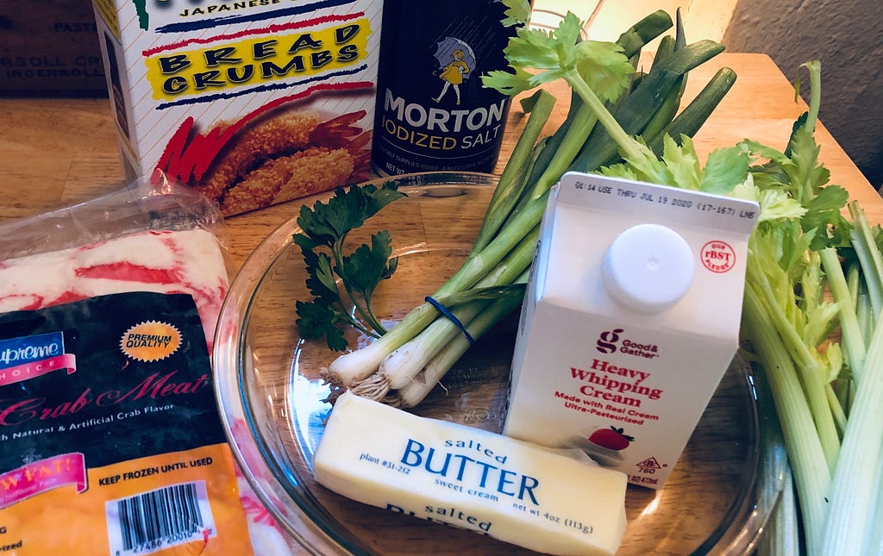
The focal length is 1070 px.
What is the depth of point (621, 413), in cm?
46.2
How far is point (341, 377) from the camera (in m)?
0.515
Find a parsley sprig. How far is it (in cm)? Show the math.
Pixel: (339, 267)
Opposite edges: (330, 346), (355, 186)
Apparent span = sqrt((355 - 330)^2 + (346 - 186)^2) = 162 px
Actual span: about 8.3 cm
Depth = focal length * actual span / apparent span = 1070 * 8.3 / 162 = 54.8 cm
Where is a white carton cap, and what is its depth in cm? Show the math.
Pixel: (648, 268)
Opposite edges: (603, 282), (692, 254)
Apparent span = sqrt((692 - 603)^2 + (282 - 254)^2) = 93 px
Actual span: about 3.6 cm
Depth = focal length * actual span / apparent span = 1070 * 3.6 / 93 = 41.4 cm
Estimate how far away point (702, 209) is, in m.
0.428
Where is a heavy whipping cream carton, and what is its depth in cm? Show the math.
Pixel: (628, 321)
Opposite edges: (588, 453), (665, 186)
Apparent span = sqrt((665 - 588)^2 + (453 - 186)^2) = 278 px
Actual span: about 11.2 cm
Depth = focal length * actual span / apparent span = 1070 * 11.2 / 278 = 43.1 cm
